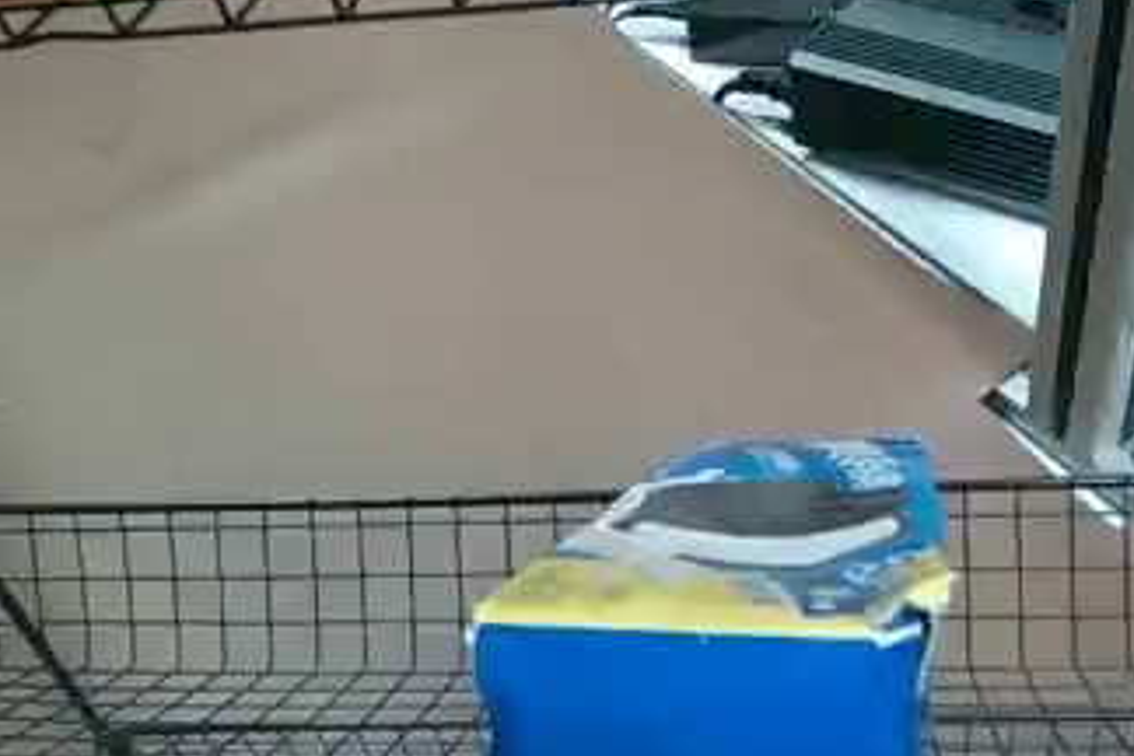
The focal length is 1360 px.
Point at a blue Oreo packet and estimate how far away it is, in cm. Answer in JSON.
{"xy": [705, 677], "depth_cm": 14.2}
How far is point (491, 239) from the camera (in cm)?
69.5
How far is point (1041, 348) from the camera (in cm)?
53.3
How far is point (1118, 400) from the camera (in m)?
0.52
